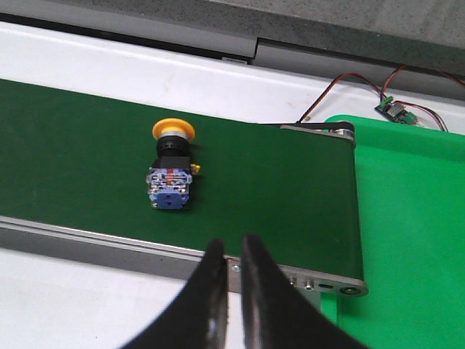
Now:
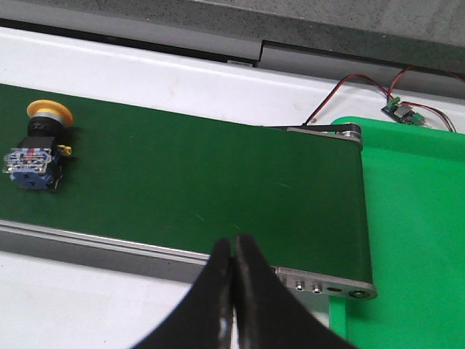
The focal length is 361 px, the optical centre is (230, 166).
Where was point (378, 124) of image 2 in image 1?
[373, 123]
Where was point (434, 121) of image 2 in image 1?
[426, 121]
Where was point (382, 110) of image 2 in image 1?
[376, 108]
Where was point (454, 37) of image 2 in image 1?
[447, 37]
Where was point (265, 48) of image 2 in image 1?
[259, 45]
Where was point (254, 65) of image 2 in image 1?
[248, 63]
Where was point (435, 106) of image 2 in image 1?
[428, 106]
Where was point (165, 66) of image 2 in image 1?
[159, 62]
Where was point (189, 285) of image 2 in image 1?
[183, 282]
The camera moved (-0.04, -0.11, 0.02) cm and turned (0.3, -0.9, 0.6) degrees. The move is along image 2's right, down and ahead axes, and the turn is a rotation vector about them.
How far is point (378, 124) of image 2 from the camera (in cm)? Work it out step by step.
Same point in image 1: (373, 123)
Lens distortion: small
Without the rotation = (373, 123) rotated by (-0.3, 0.9, -0.6) degrees = (379, 123)
Disparity in x = 379 - 378 = 1 px, too small to triangulate
Depth by eye ~ 44.1 cm
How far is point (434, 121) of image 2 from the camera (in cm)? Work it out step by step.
Same point in image 1: (426, 121)
Lens distortion: small
Without the rotation = (426, 121) rotated by (-0.3, 0.9, -0.6) degrees = (433, 120)
Disparity in x = 433 - 434 = -1 px, too small to triangulate
Depth by eye ~ 49.6 cm
